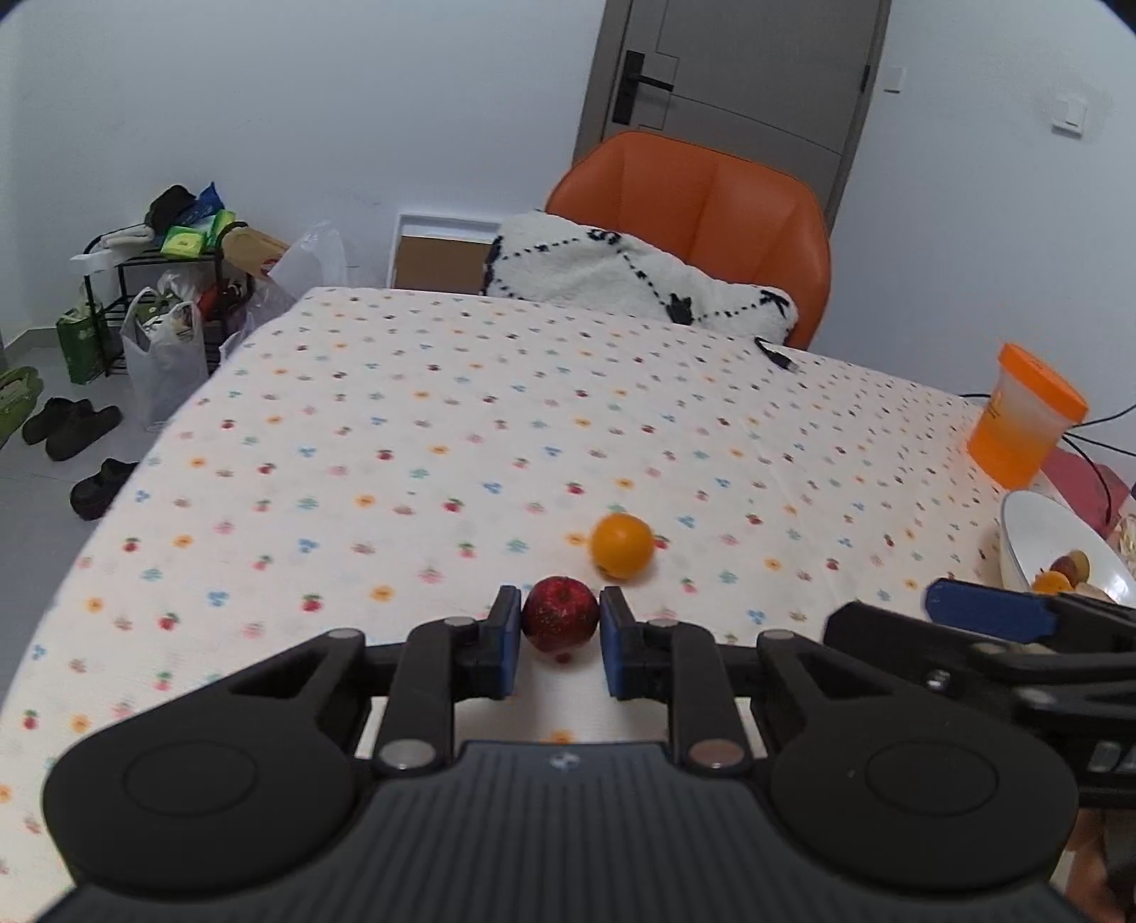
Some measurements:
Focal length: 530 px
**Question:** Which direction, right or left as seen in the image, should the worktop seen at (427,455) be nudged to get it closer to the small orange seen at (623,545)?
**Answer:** right

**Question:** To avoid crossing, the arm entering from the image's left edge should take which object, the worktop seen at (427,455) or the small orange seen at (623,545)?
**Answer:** the worktop

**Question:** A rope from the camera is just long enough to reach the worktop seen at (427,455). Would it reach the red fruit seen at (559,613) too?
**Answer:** yes

